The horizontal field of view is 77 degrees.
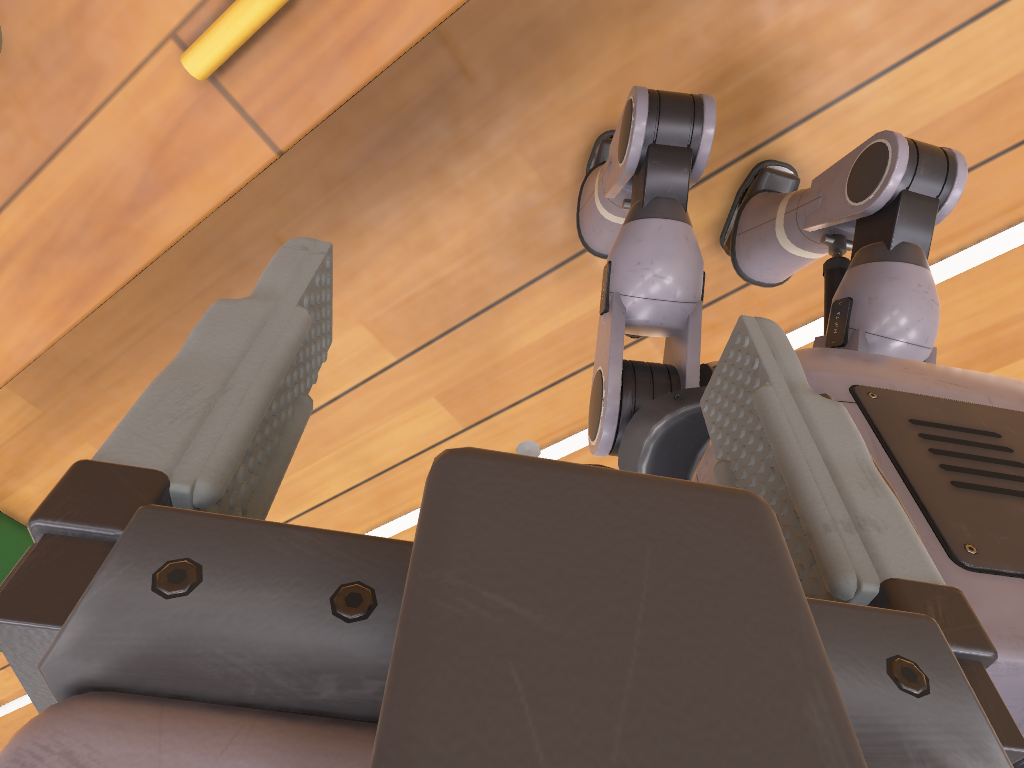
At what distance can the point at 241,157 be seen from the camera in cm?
49.4

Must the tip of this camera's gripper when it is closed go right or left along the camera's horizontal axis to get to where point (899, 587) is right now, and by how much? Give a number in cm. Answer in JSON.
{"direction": "right", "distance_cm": 5.1}

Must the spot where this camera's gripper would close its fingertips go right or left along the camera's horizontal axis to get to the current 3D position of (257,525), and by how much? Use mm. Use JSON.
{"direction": "left", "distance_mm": 33}

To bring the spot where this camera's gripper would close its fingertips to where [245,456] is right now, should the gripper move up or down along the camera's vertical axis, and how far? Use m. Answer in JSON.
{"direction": "down", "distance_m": 0.026}

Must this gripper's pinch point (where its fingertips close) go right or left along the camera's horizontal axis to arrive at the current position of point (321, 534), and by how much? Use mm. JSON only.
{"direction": "left", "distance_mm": 26}

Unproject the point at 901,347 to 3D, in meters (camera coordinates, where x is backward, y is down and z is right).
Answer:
(-0.780, -0.044, 0.469)

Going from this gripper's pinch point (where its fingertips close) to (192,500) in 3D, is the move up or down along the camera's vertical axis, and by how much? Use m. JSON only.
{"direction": "down", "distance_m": 0.030}

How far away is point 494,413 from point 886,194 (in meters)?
1.005

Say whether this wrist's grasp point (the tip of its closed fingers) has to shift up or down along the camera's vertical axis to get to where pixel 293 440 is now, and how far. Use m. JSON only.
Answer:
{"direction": "down", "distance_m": 0.025}

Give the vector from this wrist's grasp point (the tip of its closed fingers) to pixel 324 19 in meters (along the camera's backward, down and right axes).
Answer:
(-0.277, -0.231, -0.130)

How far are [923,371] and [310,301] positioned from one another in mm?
491

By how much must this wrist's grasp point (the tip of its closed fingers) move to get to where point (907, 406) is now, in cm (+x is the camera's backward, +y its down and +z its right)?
(-26.9, 2.8, 25.6)

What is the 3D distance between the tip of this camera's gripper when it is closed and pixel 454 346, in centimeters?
134.9

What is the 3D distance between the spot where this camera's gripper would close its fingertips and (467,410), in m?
1.465

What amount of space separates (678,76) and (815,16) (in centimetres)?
22.9

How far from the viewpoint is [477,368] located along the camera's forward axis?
1.534m

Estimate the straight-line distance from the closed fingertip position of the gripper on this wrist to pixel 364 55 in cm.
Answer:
37.5

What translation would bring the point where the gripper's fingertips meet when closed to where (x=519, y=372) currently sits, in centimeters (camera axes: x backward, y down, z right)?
(-137.9, -1.4, 1.3)

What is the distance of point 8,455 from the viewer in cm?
177.5

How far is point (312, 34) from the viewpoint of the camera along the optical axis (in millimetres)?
440
